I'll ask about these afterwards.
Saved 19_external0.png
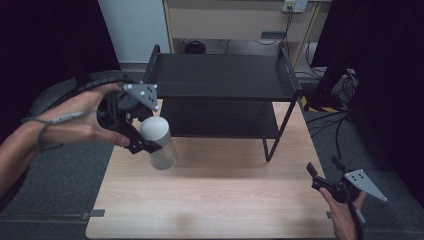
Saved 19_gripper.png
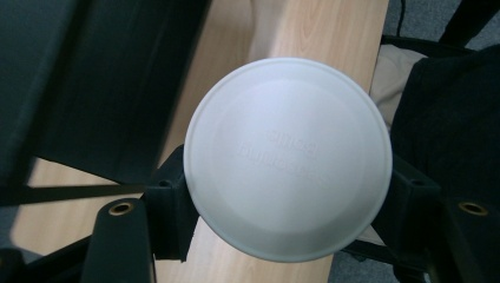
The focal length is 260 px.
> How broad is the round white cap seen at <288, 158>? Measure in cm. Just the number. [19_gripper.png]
6.4
